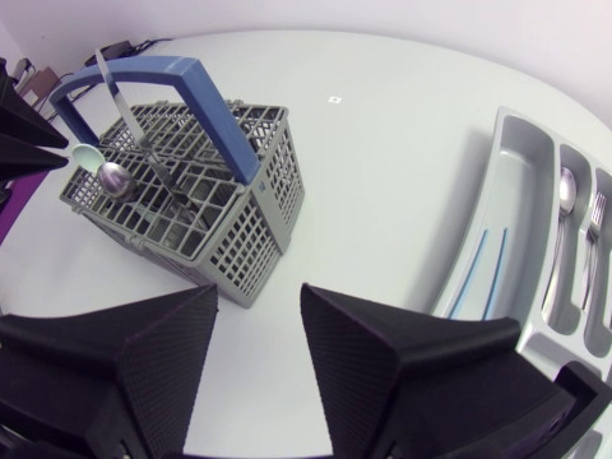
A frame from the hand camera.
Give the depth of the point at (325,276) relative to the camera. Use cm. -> 27.5
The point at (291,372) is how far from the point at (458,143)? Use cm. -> 33.0
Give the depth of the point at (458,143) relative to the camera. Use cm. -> 33.0
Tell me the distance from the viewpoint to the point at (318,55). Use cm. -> 48.6
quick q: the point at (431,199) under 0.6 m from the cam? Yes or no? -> yes
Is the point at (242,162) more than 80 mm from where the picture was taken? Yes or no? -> yes
